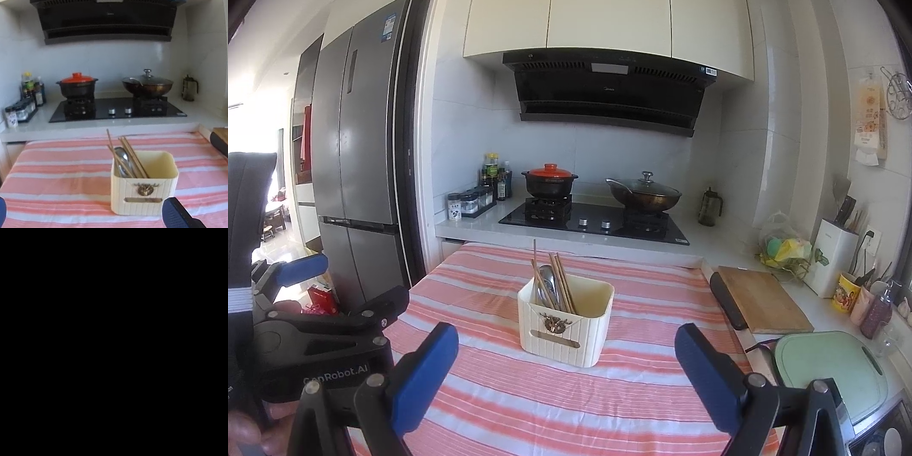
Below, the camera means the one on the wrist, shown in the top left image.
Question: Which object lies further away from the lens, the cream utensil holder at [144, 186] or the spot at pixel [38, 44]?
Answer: the spot at pixel [38, 44]

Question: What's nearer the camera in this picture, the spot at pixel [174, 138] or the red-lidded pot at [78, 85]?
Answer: the spot at pixel [174, 138]

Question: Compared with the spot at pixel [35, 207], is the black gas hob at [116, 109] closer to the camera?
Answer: no

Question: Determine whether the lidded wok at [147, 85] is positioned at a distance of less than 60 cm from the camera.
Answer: no

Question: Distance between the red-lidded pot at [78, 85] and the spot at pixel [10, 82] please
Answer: 42.1 cm

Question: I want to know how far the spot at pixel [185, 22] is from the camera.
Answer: 130.9 cm

